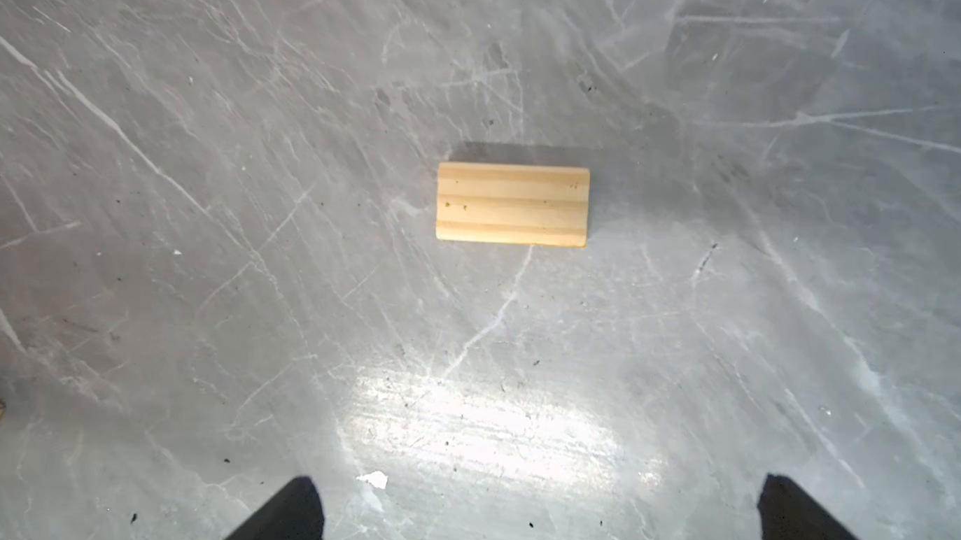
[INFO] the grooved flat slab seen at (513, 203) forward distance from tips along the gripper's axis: 108 mm.
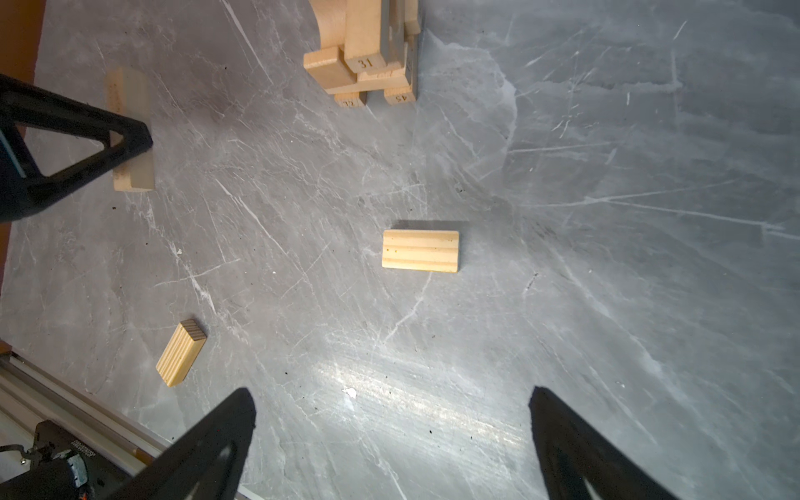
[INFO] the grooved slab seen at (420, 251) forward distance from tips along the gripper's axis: 128 mm.
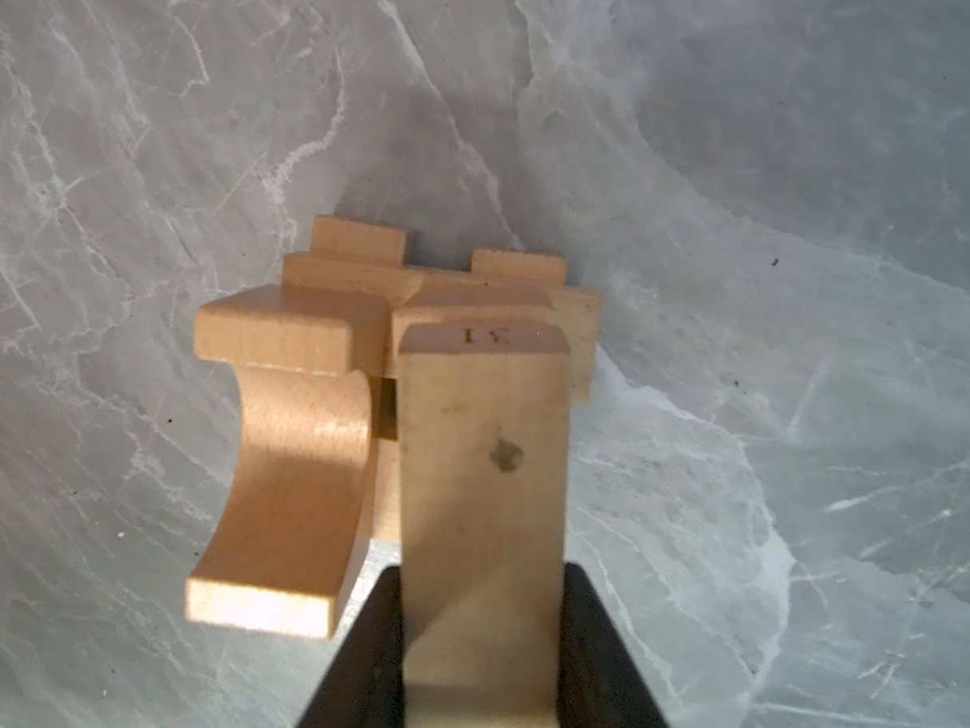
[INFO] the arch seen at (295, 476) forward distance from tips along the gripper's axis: 27 mm.
